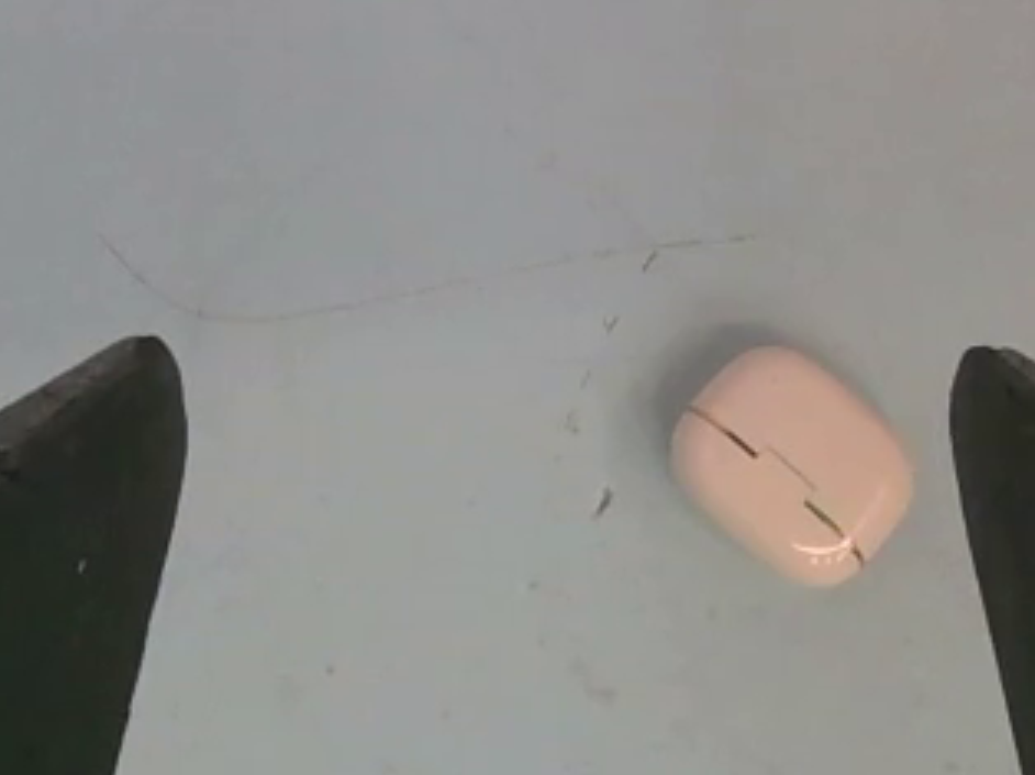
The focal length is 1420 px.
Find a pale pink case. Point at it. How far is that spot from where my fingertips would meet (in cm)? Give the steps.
Where the fingertips would meet: pixel (553, 380), depth ~ 14.9 cm
Pale pink case: pixel (796, 466), depth ~ 32.2 cm
Ahead = object depth - fingertip depth = 32.2 - 14.9 = 17.3 cm
Right of the fingertips ~ 5.2 cm
Down from the fingertips ~ 4.0 cm
Distance = sqrt(ahead**2 + right**2 + down**2) = sqrt(17.3**2 + 5.2**2 + 4.0**2) = 18.5 cm
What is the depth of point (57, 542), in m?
0.122
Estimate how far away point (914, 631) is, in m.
0.333
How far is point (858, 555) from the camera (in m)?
0.320
